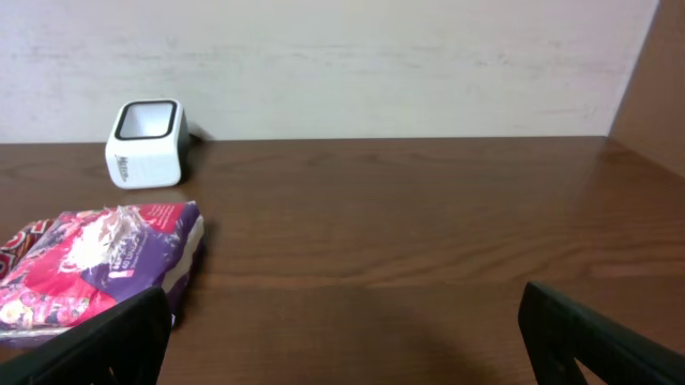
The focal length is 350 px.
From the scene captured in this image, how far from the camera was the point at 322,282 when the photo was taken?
0.319 meters

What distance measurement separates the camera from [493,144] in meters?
0.586

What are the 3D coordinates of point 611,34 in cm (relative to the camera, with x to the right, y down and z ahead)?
(42.8, -24.6, 54.0)

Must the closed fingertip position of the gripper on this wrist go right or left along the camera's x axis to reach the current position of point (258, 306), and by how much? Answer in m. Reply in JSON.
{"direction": "left", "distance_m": 0.069}

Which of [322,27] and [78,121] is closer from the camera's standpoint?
[322,27]

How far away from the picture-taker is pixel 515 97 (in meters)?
0.583

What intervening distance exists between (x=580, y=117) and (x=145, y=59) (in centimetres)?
72.8

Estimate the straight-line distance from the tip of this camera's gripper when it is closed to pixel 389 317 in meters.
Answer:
0.208

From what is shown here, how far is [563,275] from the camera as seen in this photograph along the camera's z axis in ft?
1.073

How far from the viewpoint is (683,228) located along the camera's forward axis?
39.1 cm

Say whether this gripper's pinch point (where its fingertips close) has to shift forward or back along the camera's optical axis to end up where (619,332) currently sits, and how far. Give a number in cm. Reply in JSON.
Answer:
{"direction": "back", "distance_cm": 2.8}

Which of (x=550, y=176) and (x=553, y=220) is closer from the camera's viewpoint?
(x=553, y=220)

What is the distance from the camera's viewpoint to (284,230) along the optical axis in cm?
38.5

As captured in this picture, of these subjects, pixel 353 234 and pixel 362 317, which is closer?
pixel 362 317

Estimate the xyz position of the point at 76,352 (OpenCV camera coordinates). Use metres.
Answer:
(-0.049, 0.030, 0.065)

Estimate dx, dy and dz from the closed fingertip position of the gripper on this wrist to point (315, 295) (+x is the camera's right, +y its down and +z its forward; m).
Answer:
(-0.021, 0.057, 0.211)

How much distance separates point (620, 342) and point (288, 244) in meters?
0.321

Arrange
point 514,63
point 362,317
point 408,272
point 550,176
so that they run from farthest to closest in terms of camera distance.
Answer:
point 514,63, point 550,176, point 408,272, point 362,317

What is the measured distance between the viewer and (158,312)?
3.46 inches

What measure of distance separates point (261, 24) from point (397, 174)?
29.7cm

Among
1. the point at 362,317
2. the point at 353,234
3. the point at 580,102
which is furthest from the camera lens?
the point at 580,102

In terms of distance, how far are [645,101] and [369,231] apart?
0.520 metres

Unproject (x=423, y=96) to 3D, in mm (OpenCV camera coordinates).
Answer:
(139, -156, 574)

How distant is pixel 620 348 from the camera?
0.063m

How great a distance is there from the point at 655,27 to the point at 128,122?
0.790m

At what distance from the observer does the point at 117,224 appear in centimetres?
28.9

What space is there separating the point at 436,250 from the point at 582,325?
29.1cm
